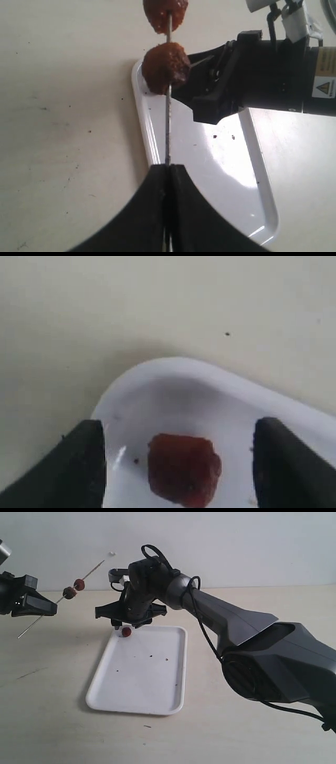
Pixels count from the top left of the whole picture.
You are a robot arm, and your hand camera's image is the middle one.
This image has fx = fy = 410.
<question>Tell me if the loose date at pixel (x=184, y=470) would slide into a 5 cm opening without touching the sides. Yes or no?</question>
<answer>yes</answer>
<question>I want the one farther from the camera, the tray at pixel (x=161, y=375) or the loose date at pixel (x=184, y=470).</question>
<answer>Probably the tray.</answer>
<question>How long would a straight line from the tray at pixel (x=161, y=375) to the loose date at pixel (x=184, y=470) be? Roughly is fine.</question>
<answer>Close to 4 cm.</answer>
